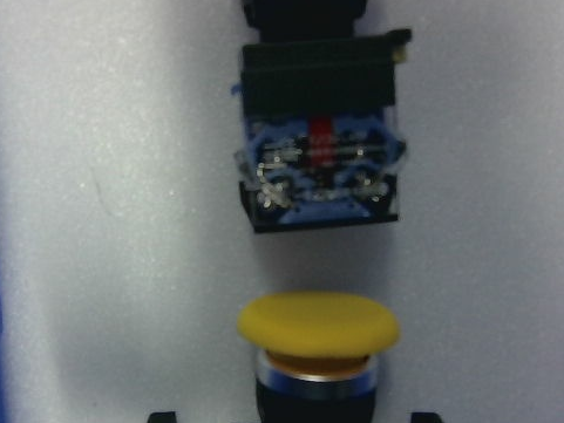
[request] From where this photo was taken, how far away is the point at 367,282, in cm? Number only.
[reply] 15.2
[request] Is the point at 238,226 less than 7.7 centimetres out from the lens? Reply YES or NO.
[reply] NO
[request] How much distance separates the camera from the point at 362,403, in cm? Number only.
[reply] 12.4
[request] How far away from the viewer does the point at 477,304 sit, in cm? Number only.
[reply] 15.4
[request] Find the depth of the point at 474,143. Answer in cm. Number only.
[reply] 15.1
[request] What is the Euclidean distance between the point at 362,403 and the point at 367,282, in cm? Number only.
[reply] 3.7
